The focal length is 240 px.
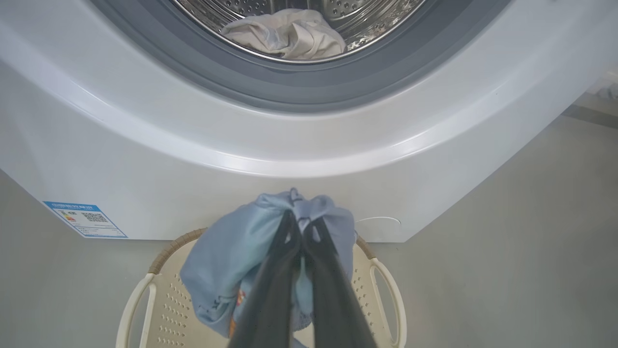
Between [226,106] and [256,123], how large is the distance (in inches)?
1.27

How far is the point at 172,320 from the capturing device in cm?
28.7

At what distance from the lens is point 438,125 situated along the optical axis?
0.824 ft

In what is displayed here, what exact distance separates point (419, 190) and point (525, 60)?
187mm

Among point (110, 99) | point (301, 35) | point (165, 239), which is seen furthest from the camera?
point (165, 239)

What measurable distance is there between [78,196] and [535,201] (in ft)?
3.236

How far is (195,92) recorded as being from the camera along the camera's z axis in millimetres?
205

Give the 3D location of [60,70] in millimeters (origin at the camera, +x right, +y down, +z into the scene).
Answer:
(-188, -74, 171)

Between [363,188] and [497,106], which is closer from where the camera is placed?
[497,106]

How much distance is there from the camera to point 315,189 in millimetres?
302

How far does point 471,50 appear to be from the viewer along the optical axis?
0.662 feet

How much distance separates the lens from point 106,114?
19.6 cm

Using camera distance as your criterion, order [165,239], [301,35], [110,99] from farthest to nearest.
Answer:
[165,239] → [301,35] → [110,99]

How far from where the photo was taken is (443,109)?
24.1 centimetres

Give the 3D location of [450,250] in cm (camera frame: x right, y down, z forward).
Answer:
(29.9, 17.3, 49.0)

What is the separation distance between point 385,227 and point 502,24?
32.3 cm

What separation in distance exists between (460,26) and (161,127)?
0.905ft

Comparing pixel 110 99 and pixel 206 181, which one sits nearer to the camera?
pixel 110 99

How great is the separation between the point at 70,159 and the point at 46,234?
0.261m

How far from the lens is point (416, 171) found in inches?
11.68

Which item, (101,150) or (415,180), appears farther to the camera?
(415,180)

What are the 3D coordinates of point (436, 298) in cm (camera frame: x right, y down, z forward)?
(23.4, 23.7, 42.2)

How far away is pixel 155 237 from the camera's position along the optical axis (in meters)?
0.356
